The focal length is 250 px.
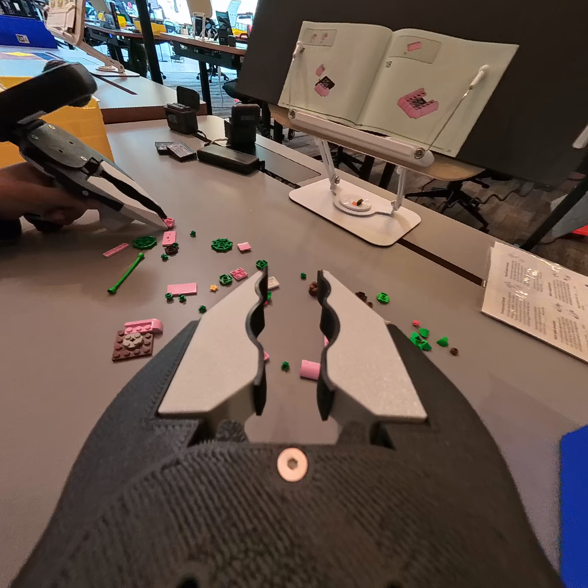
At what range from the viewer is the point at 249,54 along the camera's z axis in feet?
1.279

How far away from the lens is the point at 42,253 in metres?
0.307

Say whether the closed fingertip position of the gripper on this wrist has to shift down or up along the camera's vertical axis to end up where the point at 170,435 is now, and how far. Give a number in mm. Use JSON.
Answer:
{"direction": "down", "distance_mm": 48}

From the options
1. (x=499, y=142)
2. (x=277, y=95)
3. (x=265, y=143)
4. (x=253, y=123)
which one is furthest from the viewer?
(x=265, y=143)

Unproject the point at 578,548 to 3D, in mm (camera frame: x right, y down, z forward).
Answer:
(182, 163, 158)

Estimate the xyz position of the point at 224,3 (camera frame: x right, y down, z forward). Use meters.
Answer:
(-1.349, -5.679, 4.818)

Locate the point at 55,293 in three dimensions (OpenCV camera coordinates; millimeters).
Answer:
(-259, 0, 268)

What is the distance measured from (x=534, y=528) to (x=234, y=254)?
38.0cm

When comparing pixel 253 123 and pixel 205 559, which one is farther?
pixel 253 123

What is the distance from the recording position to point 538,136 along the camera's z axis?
0.814 feet

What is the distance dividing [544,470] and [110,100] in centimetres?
113.9

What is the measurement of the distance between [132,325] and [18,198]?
208 millimetres

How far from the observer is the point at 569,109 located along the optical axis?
23.4cm

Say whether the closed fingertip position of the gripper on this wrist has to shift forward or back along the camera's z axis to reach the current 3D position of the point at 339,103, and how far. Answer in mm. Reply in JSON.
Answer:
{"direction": "forward", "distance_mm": 179}

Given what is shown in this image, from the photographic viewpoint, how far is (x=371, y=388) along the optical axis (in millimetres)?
69

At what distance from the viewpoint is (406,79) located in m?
0.290

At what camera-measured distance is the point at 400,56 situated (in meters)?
0.289

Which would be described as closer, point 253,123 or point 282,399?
point 282,399

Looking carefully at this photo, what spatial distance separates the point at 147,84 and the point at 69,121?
729 millimetres

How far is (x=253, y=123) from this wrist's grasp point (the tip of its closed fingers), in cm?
64.3

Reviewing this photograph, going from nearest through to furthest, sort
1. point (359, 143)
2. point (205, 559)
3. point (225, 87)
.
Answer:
point (205, 559)
point (359, 143)
point (225, 87)

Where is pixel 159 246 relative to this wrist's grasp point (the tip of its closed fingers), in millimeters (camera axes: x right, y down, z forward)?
(-186, -51, 189)

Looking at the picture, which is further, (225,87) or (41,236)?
(225,87)

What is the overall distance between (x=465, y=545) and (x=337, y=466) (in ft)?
0.073

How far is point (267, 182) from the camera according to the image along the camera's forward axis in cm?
52.1

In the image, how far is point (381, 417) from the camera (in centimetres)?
6.3

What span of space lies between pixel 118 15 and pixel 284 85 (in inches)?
195.12
